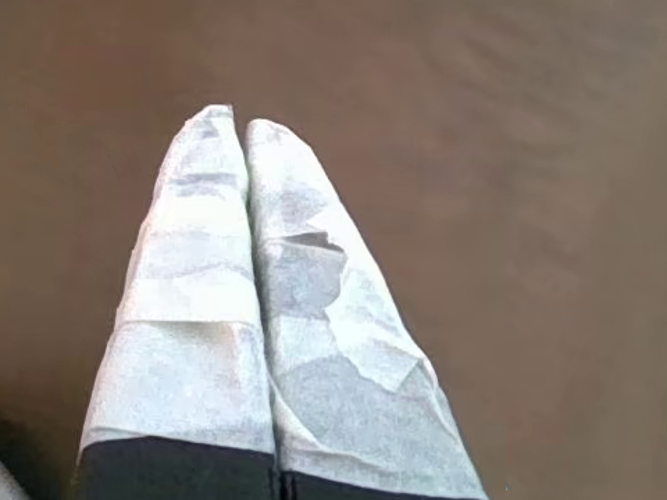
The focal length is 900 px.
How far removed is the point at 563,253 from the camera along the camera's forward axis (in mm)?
797

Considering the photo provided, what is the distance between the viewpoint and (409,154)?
0.797 meters

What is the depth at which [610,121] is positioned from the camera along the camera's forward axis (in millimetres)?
804

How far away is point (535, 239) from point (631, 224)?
0.077m

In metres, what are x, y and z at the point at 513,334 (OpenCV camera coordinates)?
(0.143, 0.068, 0.791)

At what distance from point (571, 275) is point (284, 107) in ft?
0.912

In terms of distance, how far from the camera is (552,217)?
2.619ft

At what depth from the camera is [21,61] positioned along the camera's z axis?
2.598 ft

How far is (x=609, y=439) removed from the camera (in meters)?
0.790

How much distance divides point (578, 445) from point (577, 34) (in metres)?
0.343

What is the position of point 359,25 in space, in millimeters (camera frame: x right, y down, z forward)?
(20, -199, 804)

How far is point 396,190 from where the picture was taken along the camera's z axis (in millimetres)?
795

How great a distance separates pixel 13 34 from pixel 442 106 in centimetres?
39.7

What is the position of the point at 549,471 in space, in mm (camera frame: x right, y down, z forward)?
(168, 178, 785)

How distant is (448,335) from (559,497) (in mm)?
154

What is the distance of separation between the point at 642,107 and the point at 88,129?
476 millimetres

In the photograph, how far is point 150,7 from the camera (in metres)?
0.800

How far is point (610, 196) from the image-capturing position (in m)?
0.801
